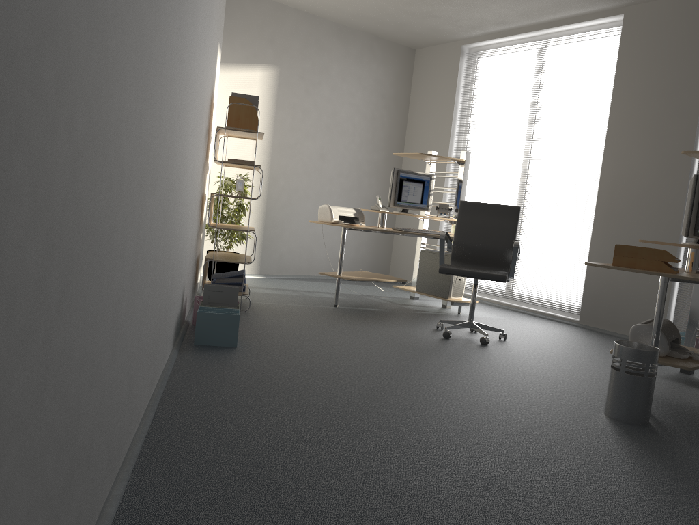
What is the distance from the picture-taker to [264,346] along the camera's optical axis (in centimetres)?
366

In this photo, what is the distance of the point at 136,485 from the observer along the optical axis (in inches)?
70.7

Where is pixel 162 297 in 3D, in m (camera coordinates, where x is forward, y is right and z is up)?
(2.55, -0.79, -0.15)

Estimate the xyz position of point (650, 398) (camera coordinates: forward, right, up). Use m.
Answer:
(2.93, 1.46, -0.66)

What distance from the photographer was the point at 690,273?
3429mm

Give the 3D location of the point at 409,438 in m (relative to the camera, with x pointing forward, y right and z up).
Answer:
(2.41, 0.24, -0.70)

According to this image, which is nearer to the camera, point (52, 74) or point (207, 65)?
point (52, 74)

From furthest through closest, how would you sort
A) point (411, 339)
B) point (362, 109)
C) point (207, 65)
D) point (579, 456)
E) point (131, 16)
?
point (362, 109) > point (411, 339) > point (207, 65) > point (579, 456) > point (131, 16)

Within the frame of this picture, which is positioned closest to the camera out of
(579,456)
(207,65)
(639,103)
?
(579,456)

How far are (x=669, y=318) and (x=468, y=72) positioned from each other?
3.62 m

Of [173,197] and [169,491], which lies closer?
[169,491]

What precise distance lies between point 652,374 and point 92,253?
2.66 metres

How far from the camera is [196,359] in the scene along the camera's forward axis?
3.20m

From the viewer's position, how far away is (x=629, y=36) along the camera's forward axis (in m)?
5.52

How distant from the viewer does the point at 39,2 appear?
2.58ft

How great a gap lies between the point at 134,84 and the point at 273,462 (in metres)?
1.28

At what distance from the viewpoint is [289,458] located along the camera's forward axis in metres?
2.10

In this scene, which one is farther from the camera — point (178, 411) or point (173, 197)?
point (173, 197)

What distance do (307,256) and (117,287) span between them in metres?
5.69

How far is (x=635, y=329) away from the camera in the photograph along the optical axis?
10.8 ft

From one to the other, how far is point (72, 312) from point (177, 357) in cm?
219

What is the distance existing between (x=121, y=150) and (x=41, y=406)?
25.8 inches

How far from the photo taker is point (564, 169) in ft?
20.4
